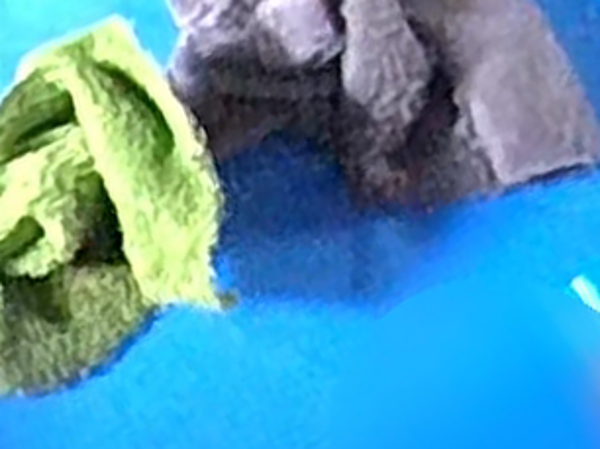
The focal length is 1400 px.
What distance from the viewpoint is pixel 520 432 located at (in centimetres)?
32.9

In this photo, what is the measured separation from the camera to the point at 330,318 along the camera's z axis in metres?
0.344

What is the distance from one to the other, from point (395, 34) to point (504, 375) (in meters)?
0.090

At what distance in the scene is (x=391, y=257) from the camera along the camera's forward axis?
0.354 metres

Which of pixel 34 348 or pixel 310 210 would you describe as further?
pixel 310 210

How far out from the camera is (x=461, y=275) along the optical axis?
1.155ft

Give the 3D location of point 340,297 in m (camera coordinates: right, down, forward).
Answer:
(0.010, 0.018, 0.347)

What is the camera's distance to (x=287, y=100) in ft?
1.192

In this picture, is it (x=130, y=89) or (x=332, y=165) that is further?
(x=332, y=165)

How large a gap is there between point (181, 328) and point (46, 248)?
0.039m

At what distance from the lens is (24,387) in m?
0.320

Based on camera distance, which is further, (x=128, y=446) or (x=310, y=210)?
(x=310, y=210)

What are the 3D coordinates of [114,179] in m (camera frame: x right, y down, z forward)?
(-0.042, -0.010, 0.316)

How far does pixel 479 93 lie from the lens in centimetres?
37.2

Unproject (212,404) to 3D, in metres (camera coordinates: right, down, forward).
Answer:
(-0.021, 0.043, 0.329)

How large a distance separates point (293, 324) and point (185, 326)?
2.7 centimetres

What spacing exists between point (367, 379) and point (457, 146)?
7.3 cm

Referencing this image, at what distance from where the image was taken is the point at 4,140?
31.6 centimetres

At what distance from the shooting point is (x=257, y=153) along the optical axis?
36.3cm

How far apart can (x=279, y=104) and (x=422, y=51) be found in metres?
0.039

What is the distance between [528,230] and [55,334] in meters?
0.123
